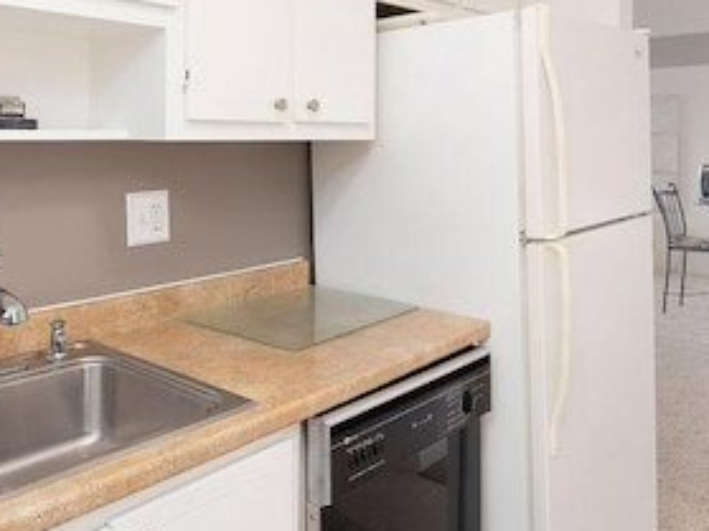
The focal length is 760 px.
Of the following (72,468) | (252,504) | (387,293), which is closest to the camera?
(72,468)

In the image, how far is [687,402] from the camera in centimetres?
412

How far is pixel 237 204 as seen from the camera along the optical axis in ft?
6.98

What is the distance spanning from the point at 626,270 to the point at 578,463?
1.84ft

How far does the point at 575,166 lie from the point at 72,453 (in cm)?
135

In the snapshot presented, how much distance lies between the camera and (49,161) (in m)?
1.67

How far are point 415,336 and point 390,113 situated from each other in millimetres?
625

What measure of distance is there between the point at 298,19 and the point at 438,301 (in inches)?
32.0

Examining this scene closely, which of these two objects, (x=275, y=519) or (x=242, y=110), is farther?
(x=242, y=110)

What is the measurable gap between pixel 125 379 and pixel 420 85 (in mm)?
1041

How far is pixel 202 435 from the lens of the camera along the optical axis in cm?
123

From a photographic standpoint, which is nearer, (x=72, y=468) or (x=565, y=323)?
(x=72, y=468)

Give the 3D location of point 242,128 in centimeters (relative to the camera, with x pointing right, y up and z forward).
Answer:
(-26, 31, 168)

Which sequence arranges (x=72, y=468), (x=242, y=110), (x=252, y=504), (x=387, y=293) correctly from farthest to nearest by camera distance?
(x=387, y=293) → (x=242, y=110) → (x=252, y=504) → (x=72, y=468)

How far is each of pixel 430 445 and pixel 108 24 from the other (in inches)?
44.7

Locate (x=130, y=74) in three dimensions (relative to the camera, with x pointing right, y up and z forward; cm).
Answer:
(-49, 42, 159)

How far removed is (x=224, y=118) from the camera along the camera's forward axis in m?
1.62

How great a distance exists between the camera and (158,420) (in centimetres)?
152

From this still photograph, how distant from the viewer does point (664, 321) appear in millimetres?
5888

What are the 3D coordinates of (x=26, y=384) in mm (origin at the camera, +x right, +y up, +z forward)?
(-669, -240, 1513)

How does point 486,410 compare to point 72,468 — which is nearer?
point 72,468

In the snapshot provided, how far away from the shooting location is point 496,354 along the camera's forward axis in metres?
1.95

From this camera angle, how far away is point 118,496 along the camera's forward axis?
3.61ft
